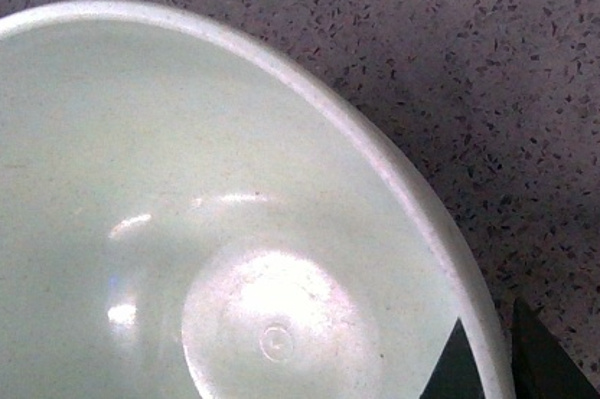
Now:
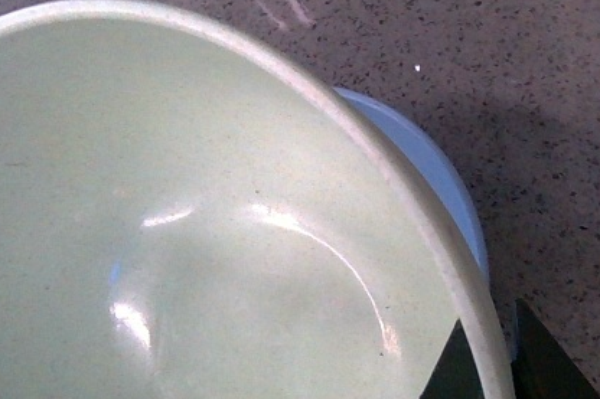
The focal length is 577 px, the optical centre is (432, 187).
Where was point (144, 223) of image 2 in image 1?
moved
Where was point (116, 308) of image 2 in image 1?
moved
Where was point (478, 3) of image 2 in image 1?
out of view
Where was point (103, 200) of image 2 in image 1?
moved
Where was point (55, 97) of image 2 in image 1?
moved
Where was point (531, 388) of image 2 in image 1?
on the gripper
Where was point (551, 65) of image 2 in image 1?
out of view
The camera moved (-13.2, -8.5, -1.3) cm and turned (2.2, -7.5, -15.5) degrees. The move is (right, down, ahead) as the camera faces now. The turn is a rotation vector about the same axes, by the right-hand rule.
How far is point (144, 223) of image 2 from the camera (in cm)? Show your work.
Match in image 1: it moved, so can't triangulate
Depth ≈ 14.3 cm
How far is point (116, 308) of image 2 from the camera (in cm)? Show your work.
Match in image 1: it moved, so can't triangulate
Depth ≈ 14.5 cm
